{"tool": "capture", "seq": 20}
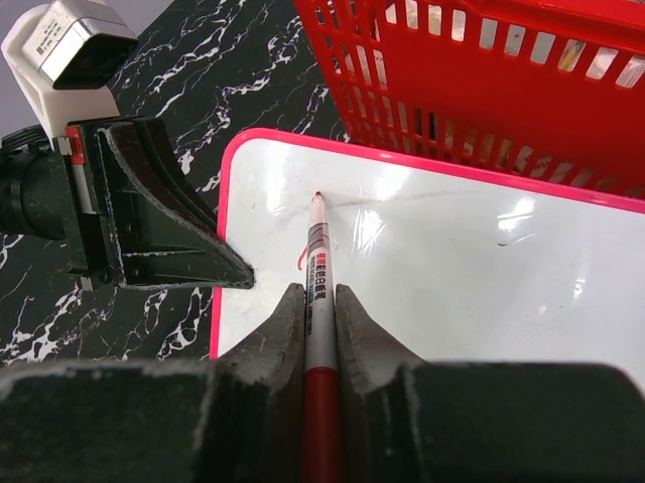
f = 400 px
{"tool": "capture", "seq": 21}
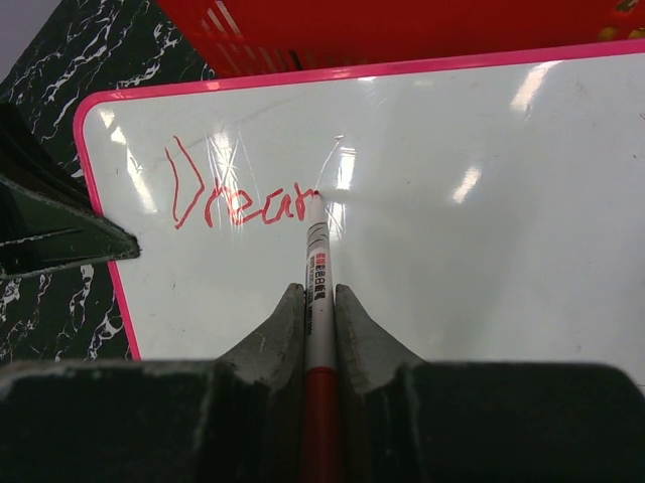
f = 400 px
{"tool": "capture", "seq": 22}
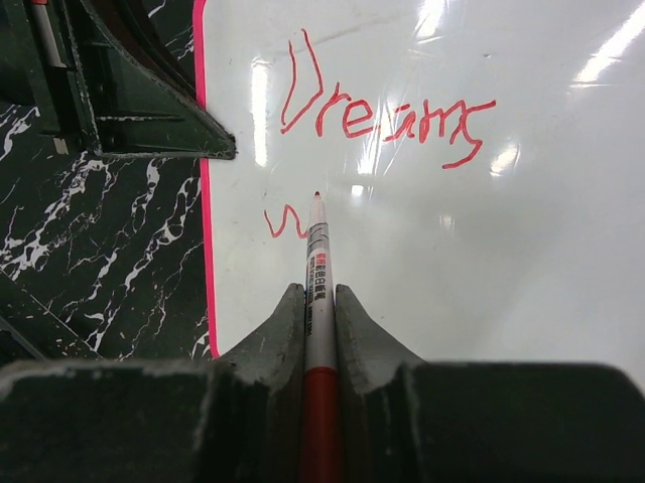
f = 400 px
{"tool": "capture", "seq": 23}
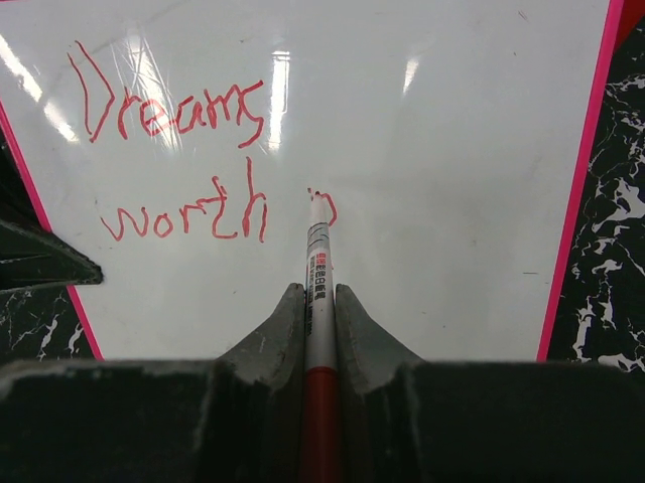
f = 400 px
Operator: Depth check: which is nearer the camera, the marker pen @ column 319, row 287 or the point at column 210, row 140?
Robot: The marker pen @ column 319, row 287
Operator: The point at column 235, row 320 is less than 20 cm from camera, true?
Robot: No
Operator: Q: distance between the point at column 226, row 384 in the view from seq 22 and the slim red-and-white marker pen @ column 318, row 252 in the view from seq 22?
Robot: About 12.9 cm
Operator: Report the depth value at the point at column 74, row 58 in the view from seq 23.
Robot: About 22.2 cm
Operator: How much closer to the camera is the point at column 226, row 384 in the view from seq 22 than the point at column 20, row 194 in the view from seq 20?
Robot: 19.8 cm
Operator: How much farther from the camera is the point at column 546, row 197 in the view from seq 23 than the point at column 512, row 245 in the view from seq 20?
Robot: 3.8 cm
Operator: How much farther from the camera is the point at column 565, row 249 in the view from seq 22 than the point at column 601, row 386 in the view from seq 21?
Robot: 18.2 cm
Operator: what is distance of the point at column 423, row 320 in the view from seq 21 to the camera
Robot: About 22.9 cm
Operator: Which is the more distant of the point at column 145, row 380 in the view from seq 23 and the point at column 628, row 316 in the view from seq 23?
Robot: The point at column 628, row 316 in the view from seq 23
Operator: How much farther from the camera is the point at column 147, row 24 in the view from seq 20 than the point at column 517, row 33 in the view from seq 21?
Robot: 37.4 cm
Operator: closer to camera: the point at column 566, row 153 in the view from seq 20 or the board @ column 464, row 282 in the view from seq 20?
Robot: The board @ column 464, row 282 in the view from seq 20
